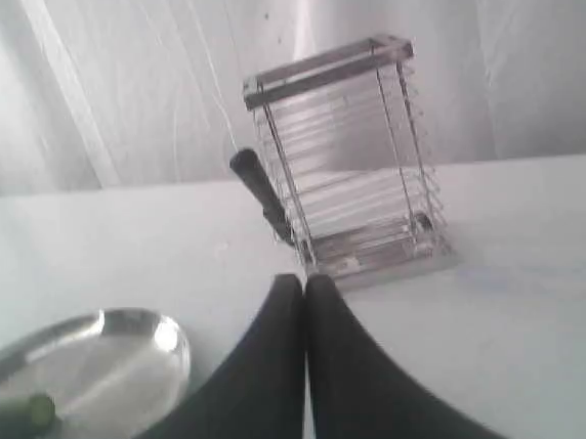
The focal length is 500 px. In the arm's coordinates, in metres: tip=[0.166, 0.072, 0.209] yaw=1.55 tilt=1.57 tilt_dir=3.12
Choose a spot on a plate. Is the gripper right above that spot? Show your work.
Plate: at (120, 358)
Going straight down, the gripper lands: below the image
Offset right in the image ≈ -0.208 m
Offset up in the image ≈ 0.291 m
Image right, in the arm's axes = (cos(yaw), sin(yaw)) = (cos(1.55), sin(1.55)) = (0.021, 1.000)
Image up, in the arm's axes = (-sin(yaw), cos(yaw)) = (-1.000, 0.021)
Move = offset right * image right + offset up * image up = -0.208 * (0.021, 1.000) + 0.291 * (-1.000, 0.021) = (-0.295, -0.202) m
Goal = tip + move = (0.166, 0.072) + (-0.295, -0.202) = (-0.129, -0.130) m
Length of the move = sqrt((-0.295)^2 + (-0.202)^2) = 0.358 m
Lined up (within 0.02 m)? 0.358 >= 0.02, so no
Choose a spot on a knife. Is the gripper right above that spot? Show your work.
Knife: at (260, 193)
Going straight down, the gripper lands: below the image
Offset right in the image ≈ -0.048 m
Offset up in the image ≈ 0.342 m
Image right, in the arm's axes = (cos(yaw), sin(yaw)) = (cos(1.55), sin(1.55)) = (0.021, 1.000)
Image up, in the arm's axes = (-sin(yaw), cos(yaw)) = (-1.000, 0.021)
Move = offset right * image right + offset up * image up = -0.048 * (0.021, 1.000) + 0.342 * (-1.000, 0.021) = (-0.343, -0.041) m
Goal = tip + move = (0.166, 0.072) + (-0.343, -0.041) = (-0.177, 0.031) m
Length of the move = sqrt((-0.343)^2 + (-0.041)^2) = 0.345 m
Lined up (within 0.02 m)? 0.345 >= 0.02, so no
